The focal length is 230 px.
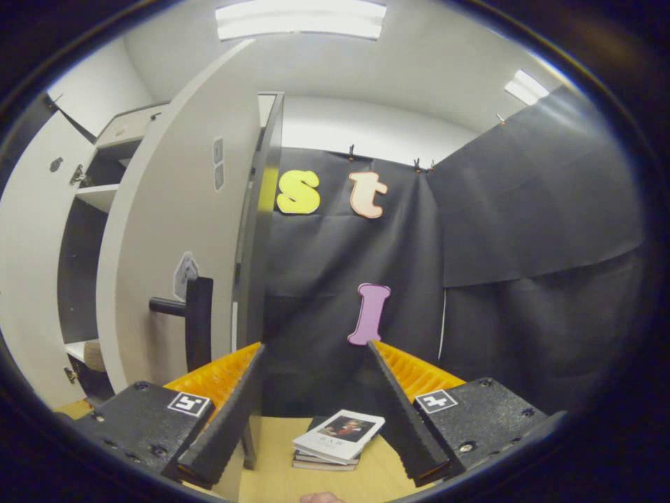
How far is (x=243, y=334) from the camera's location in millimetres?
275

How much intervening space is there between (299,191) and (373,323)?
67.4 centimetres

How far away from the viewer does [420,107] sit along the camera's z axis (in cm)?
155.6

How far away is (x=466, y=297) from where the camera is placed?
74.5 cm

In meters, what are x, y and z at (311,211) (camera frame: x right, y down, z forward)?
(-0.092, -0.185, 0.885)

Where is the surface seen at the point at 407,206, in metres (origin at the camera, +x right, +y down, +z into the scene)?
(0.325, -0.226, 0.940)

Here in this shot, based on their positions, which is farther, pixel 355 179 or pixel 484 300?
pixel 355 179

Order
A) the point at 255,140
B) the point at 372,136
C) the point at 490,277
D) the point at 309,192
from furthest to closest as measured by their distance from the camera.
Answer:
the point at 372,136
the point at 309,192
the point at 490,277
the point at 255,140

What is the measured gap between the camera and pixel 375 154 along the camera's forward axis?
3.344ft

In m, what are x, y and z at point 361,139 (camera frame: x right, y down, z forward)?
(0.187, -0.812, 1.260)

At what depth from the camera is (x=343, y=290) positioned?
0.835 meters

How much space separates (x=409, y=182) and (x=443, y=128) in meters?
1.259

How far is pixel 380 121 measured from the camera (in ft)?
4.752

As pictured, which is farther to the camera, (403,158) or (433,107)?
(433,107)

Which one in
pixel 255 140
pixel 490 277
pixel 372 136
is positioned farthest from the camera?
pixel 372 136

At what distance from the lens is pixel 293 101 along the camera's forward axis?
1401mm

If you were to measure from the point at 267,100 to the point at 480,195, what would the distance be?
800mm

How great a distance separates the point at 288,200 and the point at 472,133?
213.2 cm

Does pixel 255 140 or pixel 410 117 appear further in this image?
pixel 410 117

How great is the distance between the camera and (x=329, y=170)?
3.099ft

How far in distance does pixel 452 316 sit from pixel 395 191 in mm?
655

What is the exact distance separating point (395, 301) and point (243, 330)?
69.2 cm

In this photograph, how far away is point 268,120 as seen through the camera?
0.356 meters
